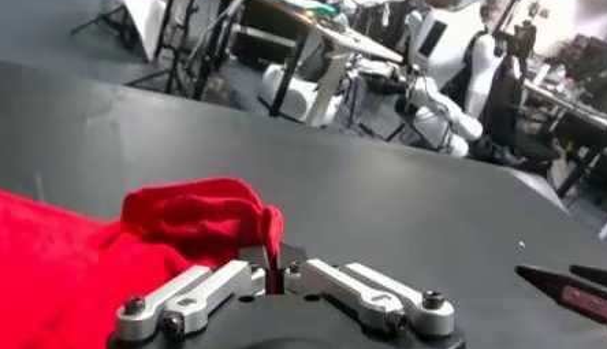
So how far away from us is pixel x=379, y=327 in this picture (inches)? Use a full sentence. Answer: The z-distance from the camera to pixel x=379, y=327 is 6.5 inches.
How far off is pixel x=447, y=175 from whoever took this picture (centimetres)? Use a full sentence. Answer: Pixel x=447, y=175 is at a depth of 75.8 centimetres.
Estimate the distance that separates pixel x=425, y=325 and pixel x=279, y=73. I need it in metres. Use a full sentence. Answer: In the real scene, pixel x=425, y=325 and pixel x=279, y=73 are separated by 2.989 metres, point to point.
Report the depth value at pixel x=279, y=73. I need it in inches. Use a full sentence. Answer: The depth of pixel x=279, y=73 is 120.2 inches.
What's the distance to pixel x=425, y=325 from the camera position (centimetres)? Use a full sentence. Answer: Looking through the camera, pixel x=425, y=325 is about 16.6 centimetres away.
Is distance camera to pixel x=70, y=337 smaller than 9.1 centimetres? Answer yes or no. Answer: No.
